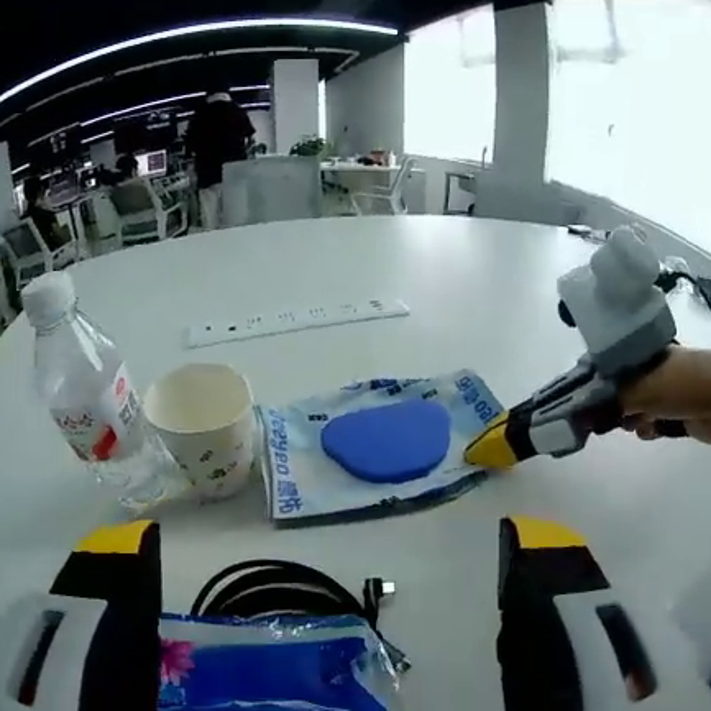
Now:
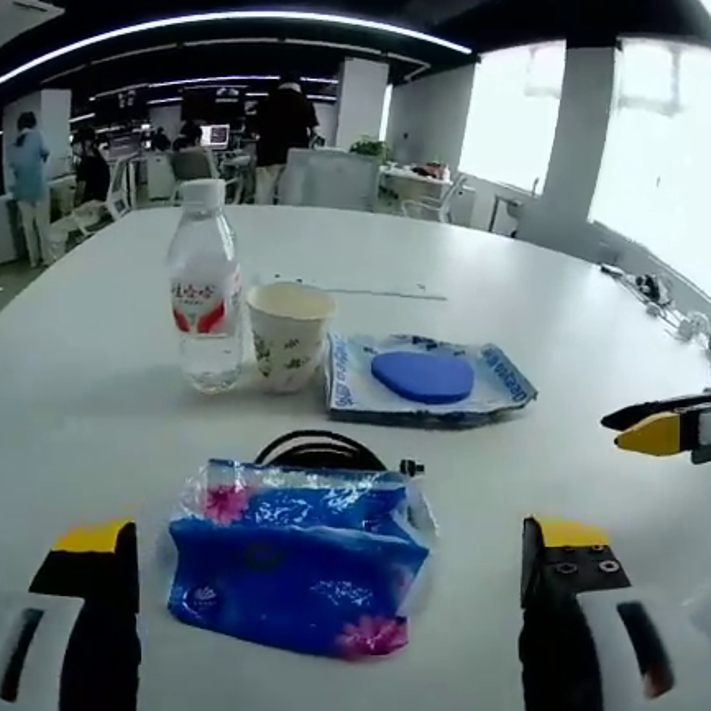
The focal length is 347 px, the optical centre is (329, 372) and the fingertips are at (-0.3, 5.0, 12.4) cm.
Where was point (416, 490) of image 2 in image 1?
[375, 638]
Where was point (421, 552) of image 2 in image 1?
out of view
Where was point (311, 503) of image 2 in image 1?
[257, 663]
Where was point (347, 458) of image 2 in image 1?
[296, 593]
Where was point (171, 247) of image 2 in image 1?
[39, 365]
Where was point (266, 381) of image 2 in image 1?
[196, 490]
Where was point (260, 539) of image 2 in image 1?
out of view
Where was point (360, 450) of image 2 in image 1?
[312, 577]
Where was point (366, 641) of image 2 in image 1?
out of view
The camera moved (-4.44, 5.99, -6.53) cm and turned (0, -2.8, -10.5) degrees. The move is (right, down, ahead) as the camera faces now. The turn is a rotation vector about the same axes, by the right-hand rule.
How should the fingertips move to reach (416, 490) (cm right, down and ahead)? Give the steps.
In image 1: (375, 638)
Lens distortion: too large to triangulate
Depth by eye: about 18.7 cm
Right of the camera: about 5.0 cm
Down from the camera: about 6.8 cm
Offset = (right, down, depth) - fingertips = (5.0, 6.8, 18.7) - (-0.3, 5.0, 12.4) = (5.3, 1.8, 6.3) cm
Between the fingers? no
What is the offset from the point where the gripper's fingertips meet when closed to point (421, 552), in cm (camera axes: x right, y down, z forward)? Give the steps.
In image 1: out of view, so can't triangulate
Depth by eye: about 14.9 cm
Right of the camera: about 4.5 cm
Down from the camera: about 8.8 cm
Offset = (right, down, depth) - fingertips = (4.5, 8.8, 14.9) - (-0.3, 5.0, 12.4) = (4.8, 3.8, 2.5) cm
Between the fingers? no
